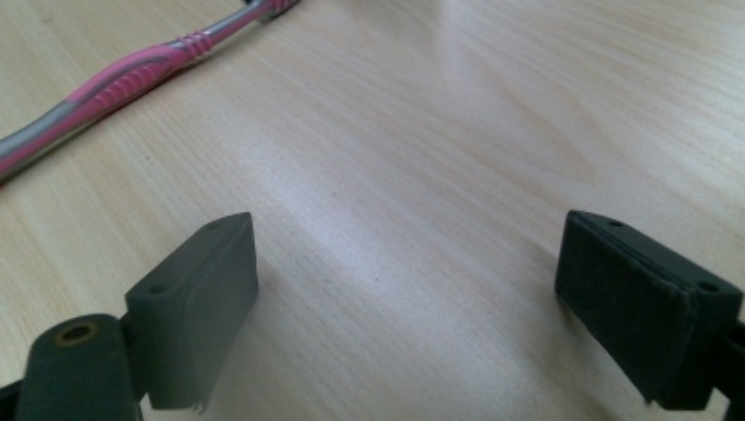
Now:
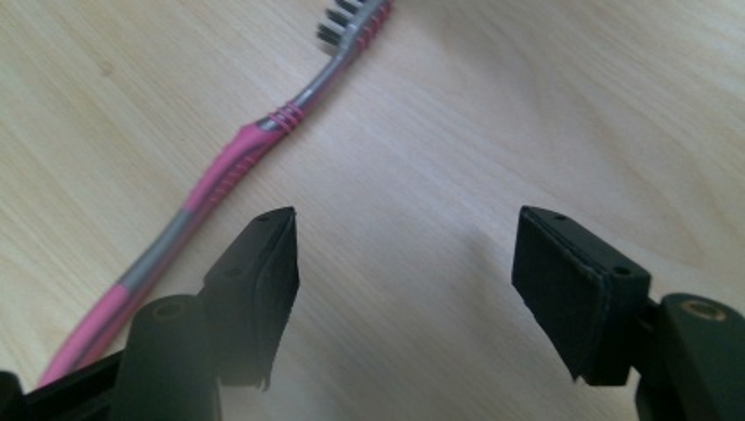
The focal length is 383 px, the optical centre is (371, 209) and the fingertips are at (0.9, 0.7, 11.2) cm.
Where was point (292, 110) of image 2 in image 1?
[201, 37]
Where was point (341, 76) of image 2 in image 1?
[257, 27]
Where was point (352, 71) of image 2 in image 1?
[268, 27]
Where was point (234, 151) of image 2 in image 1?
[132, 60]
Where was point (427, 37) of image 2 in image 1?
[339, 10]
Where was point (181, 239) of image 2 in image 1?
[53, 135]
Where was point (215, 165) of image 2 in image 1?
[108, 69]
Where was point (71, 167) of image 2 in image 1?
out of view
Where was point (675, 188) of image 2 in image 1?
[562, 119]
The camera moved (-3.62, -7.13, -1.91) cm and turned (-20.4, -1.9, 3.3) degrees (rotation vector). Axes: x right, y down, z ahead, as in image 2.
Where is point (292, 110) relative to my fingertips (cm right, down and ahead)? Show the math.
In image 1: (201, 37)
Lens distortion: small
With the camera's turn undone = (201, 37) rotated by (20.4, 1.9, -3.3) degrees = (156, -149)
Disparity in y = -149 - 110 = -259 px
Pixels from centre = -149 - 209 = -358 px
Depth = (focal length × move down - pixels from centre × move ahead) / disparity = (383 × (-7.13) - (-358) × (-1.91)) / (-259) = (-2730.79 - 683.78) / (-259) = -3414.57 / (-259) = 13.2 cm
Right of the camera = (x - centre x) × depth / focal length = (292 - 371) × 13.2 / 383 = -2.7 cm
Down from the camera = (y - centre y) × depth / focal length = (110 - 209) × 13.2 / 383 = -3.4 cm
From the fingertips = (right, down, depth) - fingertips = (-2.7, -3.4, 13.2) - (0.9, 0.7, 11.2) = (-3.6, -4.1, 2.0) cm
Between the fingers? no
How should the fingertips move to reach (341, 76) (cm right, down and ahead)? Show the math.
In image 1: (257, 27)
Lens distortion: small
With the camera's turn undone = (257, 27) rotated by (20.4, 1.9, -3.3) degrees = (222, -171)
Disparity in y = -171 - 76 = -247 px
Pixels from centre = -171 - 209 = -380 px
Depth = (focal length × move down - pixels from centre × move ahead) / disparity = (383 × (-7.13) - (-380) × (-1.91)) / (-247) = (-2730.79 - 725.8) / (-247) = -3456.59 / (-247) = 14.0 cm
Right of the camera = (x - centre x) × depth / focal length = (341 - 371) × 14.0 / 383 = -1.1 cm
Down from the camera = (y - centre y) × depth / focal length = (76 - 209) × 14.0 / 383 = -4.9 cm
From the fingertips = (right, down, depth) - fingertips = (-1.1, -4.9, 14.0) - (0.9, 0.7, 11.2) = (-2.0, -5.6, 2.8) cm
Between the fingers? no
